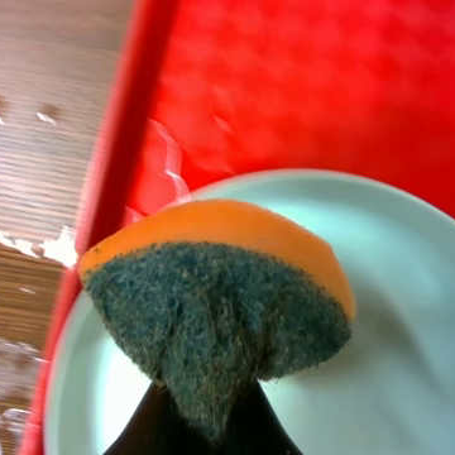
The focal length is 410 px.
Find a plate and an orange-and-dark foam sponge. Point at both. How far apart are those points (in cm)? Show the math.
Plate: pixel (441, 372), depth: about 16.3 cm
Orange-and-dark foam sponge: pixel (216, 285), depth: about 7.5 cm
Offset in the image plane: about 10.4 cm
Depth offset = 16.3 - 7.5 = 8.8 cm
Straight-line distance = sqrt(offset in the image plane^2 + depth offset^2) = sqrt(10.4^2 + 8.8^2) = 13.6 cm
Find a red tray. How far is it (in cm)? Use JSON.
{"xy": [267, 84], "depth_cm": 17.8}
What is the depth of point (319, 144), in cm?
17.5
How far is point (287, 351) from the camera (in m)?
0.078
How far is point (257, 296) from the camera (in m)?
0.075
